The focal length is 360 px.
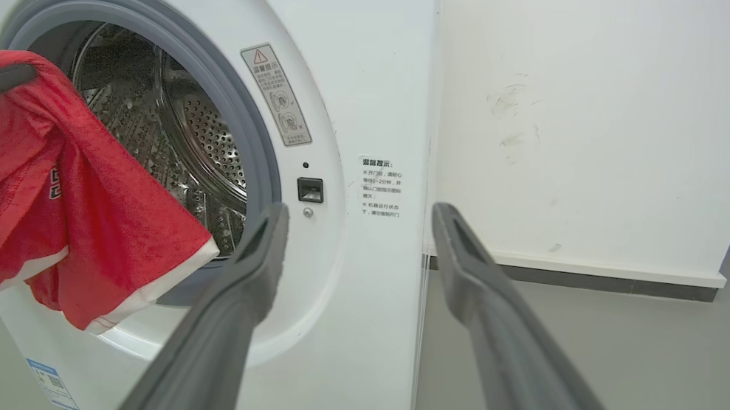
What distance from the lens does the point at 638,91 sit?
28.69 inches

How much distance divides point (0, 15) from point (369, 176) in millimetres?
387

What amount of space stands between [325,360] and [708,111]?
0.875m

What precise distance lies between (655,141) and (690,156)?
0.259 ft

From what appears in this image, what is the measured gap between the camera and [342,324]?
1.139ft

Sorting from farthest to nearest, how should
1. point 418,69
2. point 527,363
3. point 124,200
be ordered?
point 124,200 → point 418,69 → point 527,363

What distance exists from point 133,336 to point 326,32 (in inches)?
18.21

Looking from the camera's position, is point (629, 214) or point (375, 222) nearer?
point (375, 222)

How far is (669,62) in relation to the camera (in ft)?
2.278

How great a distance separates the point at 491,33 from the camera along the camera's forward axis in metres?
0.755

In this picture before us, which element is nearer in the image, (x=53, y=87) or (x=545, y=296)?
(x=53, y=87)

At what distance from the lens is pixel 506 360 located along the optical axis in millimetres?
69

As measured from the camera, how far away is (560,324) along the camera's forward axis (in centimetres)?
82.2

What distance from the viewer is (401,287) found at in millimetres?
314

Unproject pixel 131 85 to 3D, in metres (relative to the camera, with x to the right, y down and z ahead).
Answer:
(-0.455, -0.234, 0.678)

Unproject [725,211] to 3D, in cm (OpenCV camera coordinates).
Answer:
(78.1, 1.4, 77.5)

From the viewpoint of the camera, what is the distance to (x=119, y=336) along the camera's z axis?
1.525 ft

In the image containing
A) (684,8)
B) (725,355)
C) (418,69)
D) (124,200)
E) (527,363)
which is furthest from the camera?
(725,355)

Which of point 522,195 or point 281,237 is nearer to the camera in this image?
point 281,237

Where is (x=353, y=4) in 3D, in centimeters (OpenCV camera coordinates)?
(-0.7, -12.9, 22.7)

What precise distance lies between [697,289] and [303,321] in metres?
0.979

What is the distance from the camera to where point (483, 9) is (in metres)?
0.740

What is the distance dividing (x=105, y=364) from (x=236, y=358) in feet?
1.860
